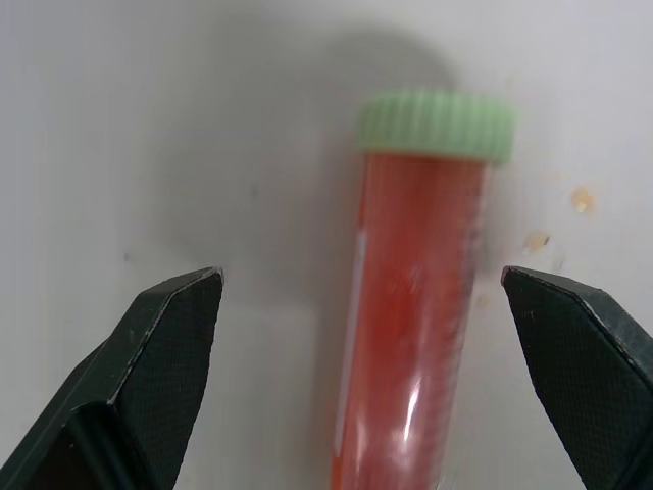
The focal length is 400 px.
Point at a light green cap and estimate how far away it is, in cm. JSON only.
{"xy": [415, 121], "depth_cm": 8.2}
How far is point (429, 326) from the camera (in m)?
0.092
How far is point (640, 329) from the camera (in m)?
0.066
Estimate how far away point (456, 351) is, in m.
0.100
